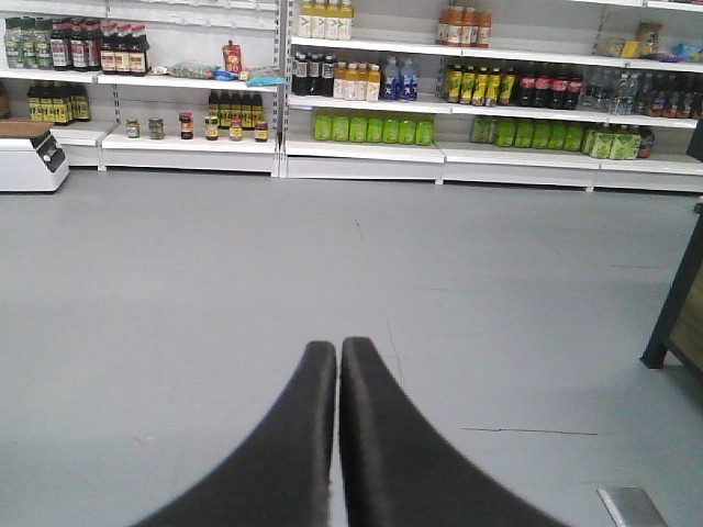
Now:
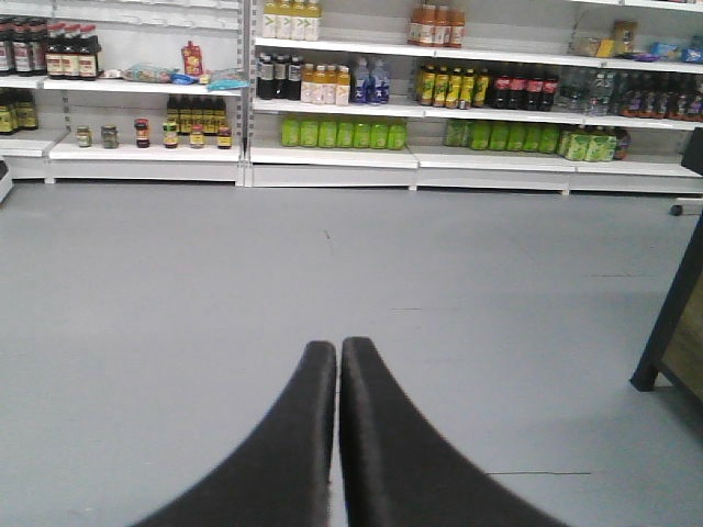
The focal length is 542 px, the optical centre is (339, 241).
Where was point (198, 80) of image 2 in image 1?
[238, 77]
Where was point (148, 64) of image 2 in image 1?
[192, 61]
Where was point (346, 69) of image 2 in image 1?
[376, 67]
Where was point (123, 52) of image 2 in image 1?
[169, 50]
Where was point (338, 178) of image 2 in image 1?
[368, 171]
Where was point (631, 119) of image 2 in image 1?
[655, 118]
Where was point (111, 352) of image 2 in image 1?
[162, 317]
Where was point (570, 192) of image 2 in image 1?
[594, 189]
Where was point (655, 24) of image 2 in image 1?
[680, 26]
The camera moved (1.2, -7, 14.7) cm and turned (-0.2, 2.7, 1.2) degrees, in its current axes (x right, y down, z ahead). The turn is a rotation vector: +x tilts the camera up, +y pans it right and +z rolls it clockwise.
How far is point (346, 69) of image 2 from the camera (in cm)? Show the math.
In image 1: (376, 67)
Lens distortion: small
Without the rotation = (376, 67) rotated by (0.2, -2.7, -1.2) degrees = (347, 65)
Disparity in y = 65 - 69 = -4 px, too small to triangulate
Depth by eye: about 274.9 cm
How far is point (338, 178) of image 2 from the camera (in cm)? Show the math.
In image 1: (368, 171)
Lens distortion: small
Without the rotation = (368, 171) rotated by (0.2, -2.7, -1.2) degrees = (341, 169)
Disparity in y = 169 - 178 = -9 px, too small to triangulate
Depth by eye: about 287.4 cm
